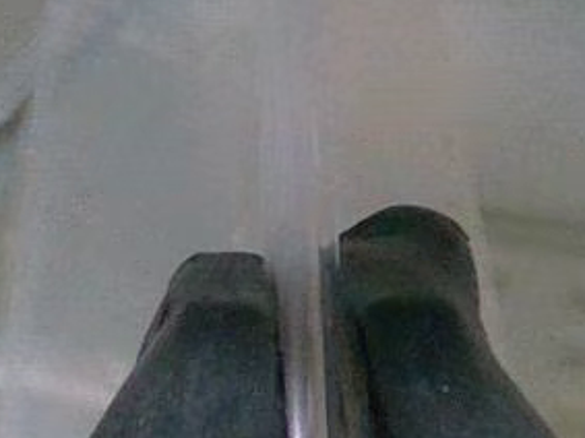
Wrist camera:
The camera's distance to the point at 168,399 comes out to 6.4 cm.
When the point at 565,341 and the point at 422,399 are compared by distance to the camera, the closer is the point at 422,399.
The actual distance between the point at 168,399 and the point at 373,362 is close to 1.7 cm.
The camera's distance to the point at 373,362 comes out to 6.9 cm.
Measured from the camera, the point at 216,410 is 6.3 cm away.
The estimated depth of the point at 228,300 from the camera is 7.6 cm.
